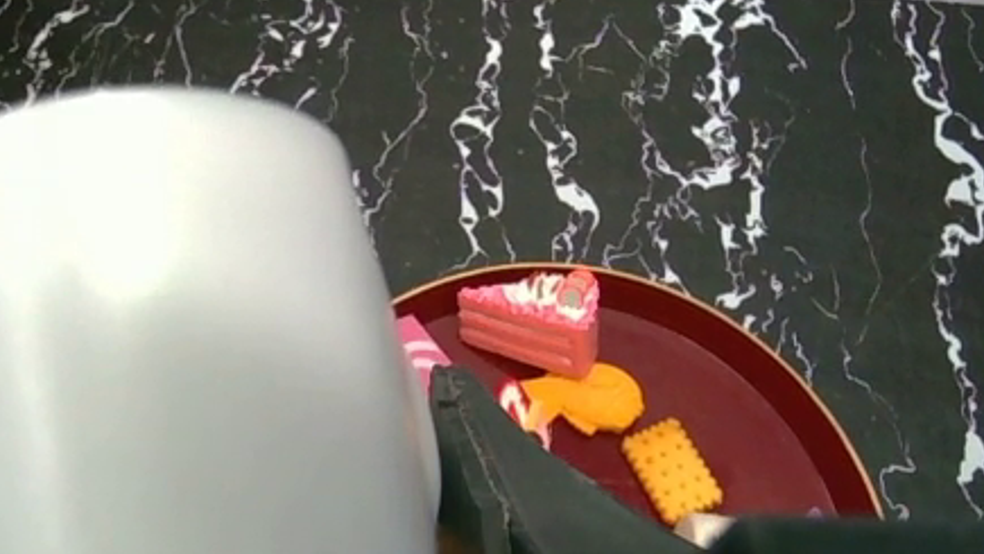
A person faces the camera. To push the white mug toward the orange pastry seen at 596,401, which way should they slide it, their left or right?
Left.
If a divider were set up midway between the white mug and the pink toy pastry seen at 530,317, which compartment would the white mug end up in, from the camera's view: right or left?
Left.
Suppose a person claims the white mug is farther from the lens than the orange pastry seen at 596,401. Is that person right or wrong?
Wrong.
